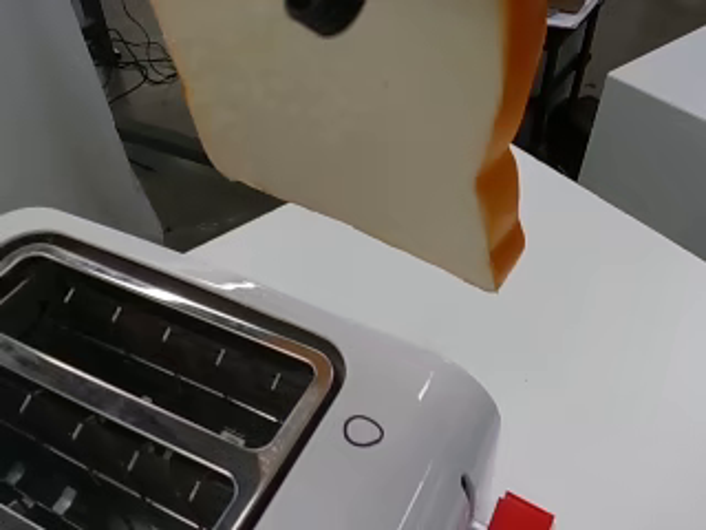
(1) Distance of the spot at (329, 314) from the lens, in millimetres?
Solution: about 249 mm
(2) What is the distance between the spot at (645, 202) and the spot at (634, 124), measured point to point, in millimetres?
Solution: about 156 mm
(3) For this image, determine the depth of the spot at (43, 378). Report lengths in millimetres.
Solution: about 233 mm
